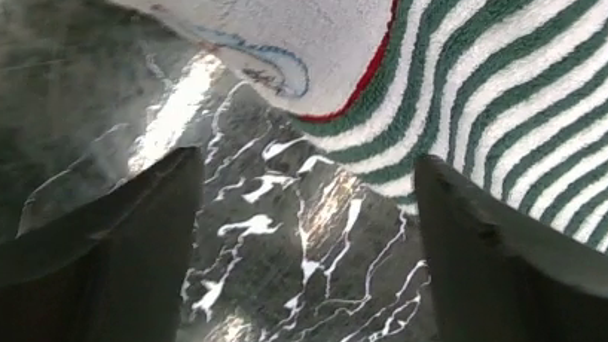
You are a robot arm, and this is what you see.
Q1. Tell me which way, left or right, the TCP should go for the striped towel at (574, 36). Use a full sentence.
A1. To bring the tool in line with the striped towel at (574, 36), nudge it right.

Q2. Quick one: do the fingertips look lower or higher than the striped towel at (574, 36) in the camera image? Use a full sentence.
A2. The fingertips are lower in the camera image.

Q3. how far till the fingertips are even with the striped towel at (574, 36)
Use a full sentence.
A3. The axial distance from the jaws to the striped towel at (574, 36) is 70 millimetres.

